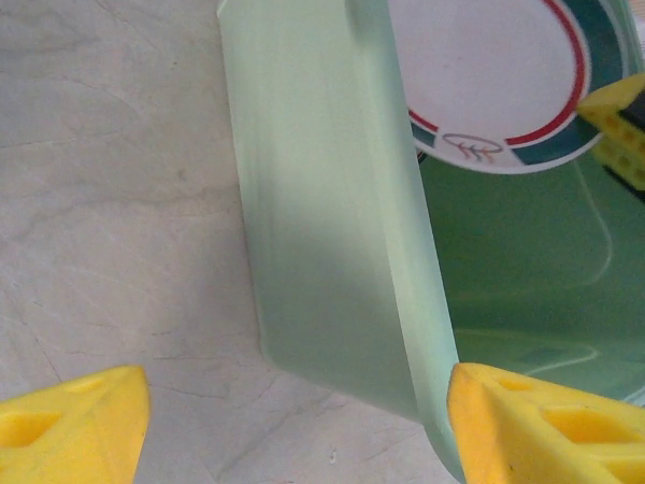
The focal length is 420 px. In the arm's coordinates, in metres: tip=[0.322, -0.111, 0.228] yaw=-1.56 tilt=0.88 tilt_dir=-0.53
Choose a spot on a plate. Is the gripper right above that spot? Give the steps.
Plate: pixel (502, 47)
Going straight down, the gripper lands at: (122, 359)
Offset right in the picture ≈ 0.183 m
Offset up in the picture ≈ 0.192 m
Picture right, in the arm's axes = (cos(yaw), sin(yaw)) = (cos(-1.56), sin(-1.56)) = (0.011, -1.000)
Picture up, in the arm's axes = (-sin(yaw), cos(yaw)) = (1.000, 0.011)
Move = offset right × picture right + offset up × picture up = 0.183 × (0.011, -1.000) + 0.192 × (1.000, 0.011) = (0.194, -0.181) m
Target = tip + move = (0.322, -0.111) + (0.194, -0.181) = (0.516, -0.292) m
Length of the move = √(0.194² + (-0.181)²) = 0.265 m
Lined up (within 0.02 m)? 0.265 ≥ 0.02, so no
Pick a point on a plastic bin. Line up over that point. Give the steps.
Plastic bin: pixel (541, 264)
Going straight down, the gripper lands at: (122, 359)
Offset right in the picture ≈ 0.293 m
Offset up in the picture ≈ 0.070 m
Picture right, in the arm's axes = (cos(yaw), sin(yaw)) = (cos(-1.56), sin(-1.56)) = (0.011, -1.000)
Picture up, in the arm's axes = (-sin(yaw), cos(yaw)) = (1.000, 0.011)
Move = offset right × picture right + offset up × picture up = 0.293 × (0.011, -1.000) + 0.070 × (1.000, 0.011) = (0.073, -0.292) m
Target = tip + move = (0.322, -0.111) + (0.073, -0.292) = (0.395, -0.403) m
Length of the move = √(0.073² + (-0.292)²) = 0.301 m
Lined up before the move (within 0.02 m)? 0.301 ≥ 0.02, so no
